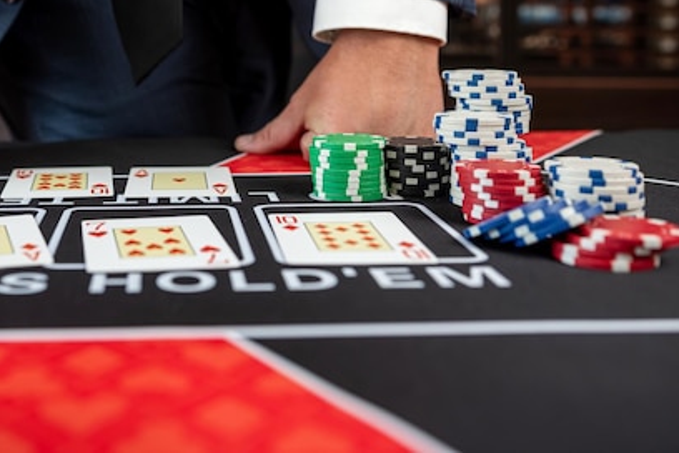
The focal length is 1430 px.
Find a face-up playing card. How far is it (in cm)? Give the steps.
Pixel: (348, 238)
Edges: (273, 230), (435, 255)
Size in pixels = √((435 − 273)² + (255 − 230)²) = 164 px
Physical size ≈ 6.7 cm
Depth = focal length × physical size / size in pixels = 1430 × 6.7 / 164 = 58.4 cm
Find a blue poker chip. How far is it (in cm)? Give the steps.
Pixel: (511, 217)
Edges: (463, 233), (555, 202)
Size in pixels = √((555 − 463)² + (233 − 202)²) = 97 px
Physical size ≈ 3.9 cm
Depth = focal length × physical size / size in pixels = 1430 × 3.9 / 97 = 57.5 cm
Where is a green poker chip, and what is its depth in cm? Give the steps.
Pixel: (348, 167)
Edges: (310, 162), (385, 169)
Size in pixels = √((385 − 310)² + (169 − 162)²) = 75 px
Physical size ≈ 3.5 cm
Depth = focal length × physical size / size in pixels = 1430 × 3.5 / 75 = 66.7 cm
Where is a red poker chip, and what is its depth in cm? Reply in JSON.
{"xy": [636, 232], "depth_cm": 55.7}
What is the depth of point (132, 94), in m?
1.06
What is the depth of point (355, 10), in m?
0.81
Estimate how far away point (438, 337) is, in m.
0.49
